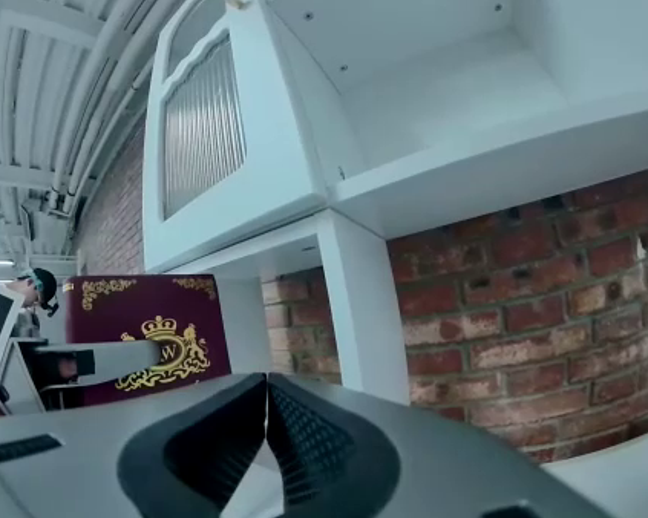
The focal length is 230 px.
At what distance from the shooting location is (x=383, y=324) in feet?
0.825

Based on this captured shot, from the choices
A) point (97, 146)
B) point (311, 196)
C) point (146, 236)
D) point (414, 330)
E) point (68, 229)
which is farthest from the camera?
point (68, 229)

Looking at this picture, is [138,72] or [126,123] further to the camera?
[126,123]

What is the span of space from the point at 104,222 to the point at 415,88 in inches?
82.67

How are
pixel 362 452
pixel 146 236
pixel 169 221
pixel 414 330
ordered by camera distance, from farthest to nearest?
pixel 414 330
pixel 146 236
pixel 169 221
pixel 362 452

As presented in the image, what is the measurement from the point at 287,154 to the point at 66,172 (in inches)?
106.48

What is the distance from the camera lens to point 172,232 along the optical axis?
0.248 m

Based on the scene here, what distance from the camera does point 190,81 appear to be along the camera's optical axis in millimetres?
267

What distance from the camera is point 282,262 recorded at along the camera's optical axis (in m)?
0.300

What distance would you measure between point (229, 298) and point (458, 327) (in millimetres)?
418

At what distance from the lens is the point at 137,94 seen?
0.996 m

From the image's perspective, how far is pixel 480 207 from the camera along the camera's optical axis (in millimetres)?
282

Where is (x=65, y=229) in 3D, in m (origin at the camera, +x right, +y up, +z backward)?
(-3.500, 0.449, -1.964)

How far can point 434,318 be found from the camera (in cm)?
41.2

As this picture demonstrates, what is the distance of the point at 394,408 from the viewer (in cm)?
7.3

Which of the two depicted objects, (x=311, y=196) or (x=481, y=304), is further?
(x=481, y=304)

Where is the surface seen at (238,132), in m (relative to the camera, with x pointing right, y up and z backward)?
(-0.082, 0.129, -0.206)

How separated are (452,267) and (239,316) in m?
0.398

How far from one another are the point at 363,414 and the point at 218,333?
0.208 m

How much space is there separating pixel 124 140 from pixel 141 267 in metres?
1.130

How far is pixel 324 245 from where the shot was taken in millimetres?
179

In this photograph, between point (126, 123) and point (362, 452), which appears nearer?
point (362, 452)

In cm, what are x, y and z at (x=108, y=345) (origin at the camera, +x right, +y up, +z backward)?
(-16.5, -6.9, -12.5)
